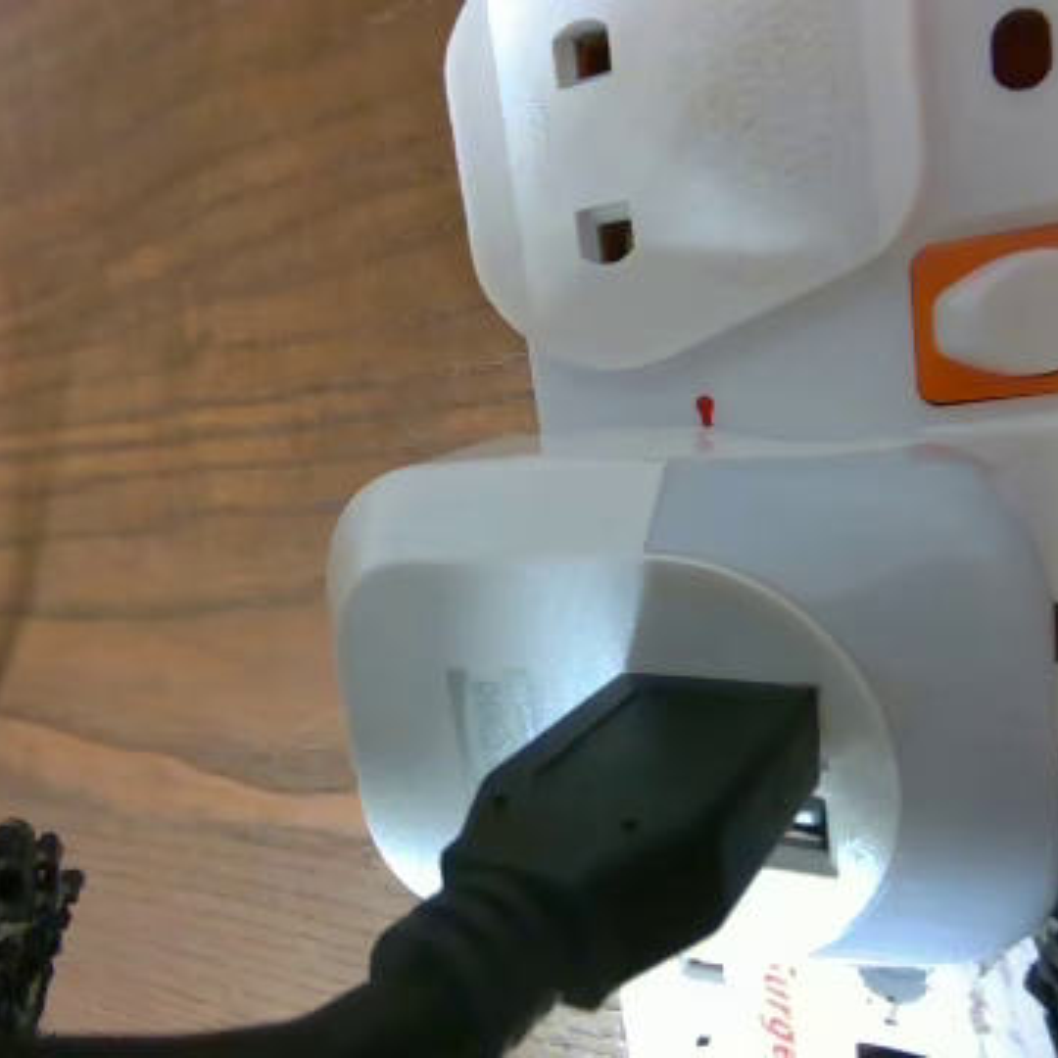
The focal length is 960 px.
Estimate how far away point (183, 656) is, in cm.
19.5
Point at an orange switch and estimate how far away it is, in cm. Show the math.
Position in the image: (1033, 312)
Endpoints: (1030, 230), (1047, 391)
Apparent span = sqrt((1047 - 1030)**2 + (391 - 230)**2) = 162 px
Real span ~ 1.5 cm
Depth = focal length * real span / apparent span = 960 * 1.5 / 162 = 8.9 cm
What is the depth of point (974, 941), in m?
0.08
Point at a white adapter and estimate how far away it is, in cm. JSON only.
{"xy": [739, 633], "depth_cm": 7.2}
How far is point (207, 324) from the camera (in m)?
0.17
